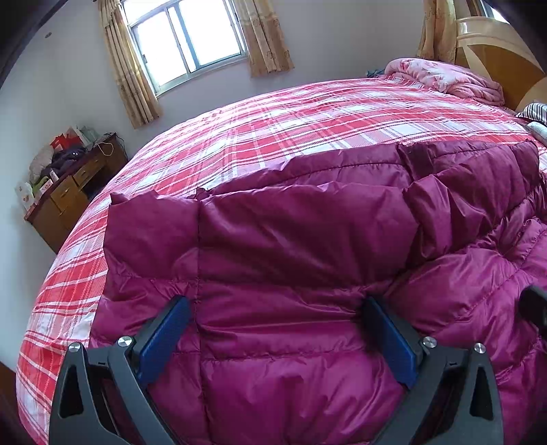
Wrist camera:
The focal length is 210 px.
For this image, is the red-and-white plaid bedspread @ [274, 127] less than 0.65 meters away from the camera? Yes
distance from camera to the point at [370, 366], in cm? Around 8.5 centimeters
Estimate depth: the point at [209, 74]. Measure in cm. Around 143.1 centimeters
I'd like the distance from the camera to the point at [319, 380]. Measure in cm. Around 8.2 centimeters
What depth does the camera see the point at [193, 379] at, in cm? Around 9.1 centimeters
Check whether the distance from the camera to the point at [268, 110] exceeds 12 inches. Yes
